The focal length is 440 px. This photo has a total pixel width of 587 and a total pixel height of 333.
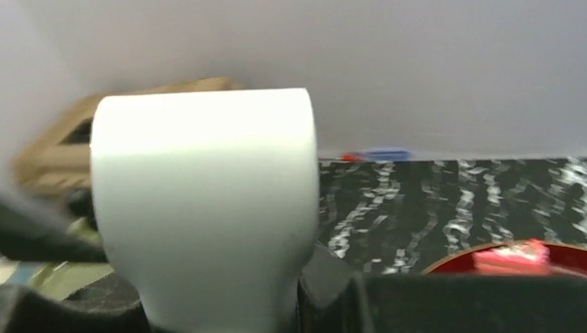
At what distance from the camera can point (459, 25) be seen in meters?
0.565

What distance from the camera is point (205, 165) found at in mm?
70

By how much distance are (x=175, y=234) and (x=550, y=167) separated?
64.2cm

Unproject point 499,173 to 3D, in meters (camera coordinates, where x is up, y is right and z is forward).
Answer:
(-0.009, 0.287, 0.625)

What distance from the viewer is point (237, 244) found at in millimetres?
73

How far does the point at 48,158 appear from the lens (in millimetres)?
711

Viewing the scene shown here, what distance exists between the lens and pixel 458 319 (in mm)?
34

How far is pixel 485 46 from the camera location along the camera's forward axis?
56.9cm

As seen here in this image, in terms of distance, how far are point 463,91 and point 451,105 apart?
0.096 feet

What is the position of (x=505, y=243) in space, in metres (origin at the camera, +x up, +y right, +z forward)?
(-0.092, 0.255, 0.540)

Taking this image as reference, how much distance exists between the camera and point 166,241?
0.071 m

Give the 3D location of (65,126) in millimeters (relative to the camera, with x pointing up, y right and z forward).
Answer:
(75, -431, 790)

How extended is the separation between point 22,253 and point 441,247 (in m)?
0.480

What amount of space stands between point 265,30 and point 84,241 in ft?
1.732

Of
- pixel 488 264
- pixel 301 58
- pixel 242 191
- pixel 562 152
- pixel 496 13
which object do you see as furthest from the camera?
pixel 301 58

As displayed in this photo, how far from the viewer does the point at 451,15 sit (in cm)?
56.0

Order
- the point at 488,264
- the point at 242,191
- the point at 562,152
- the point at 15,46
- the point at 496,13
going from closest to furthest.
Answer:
the point at 242,191, the point at 488,264, the point at 496,13, the point at 562,152, the point at 15,46

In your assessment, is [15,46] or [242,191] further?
[15,46]

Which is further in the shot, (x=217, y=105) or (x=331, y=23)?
(x=331, y=23)

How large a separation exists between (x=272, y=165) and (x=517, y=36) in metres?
0.571

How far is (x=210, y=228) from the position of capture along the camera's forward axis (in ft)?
0.233

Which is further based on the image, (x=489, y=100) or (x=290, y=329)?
(x=489, y=100)
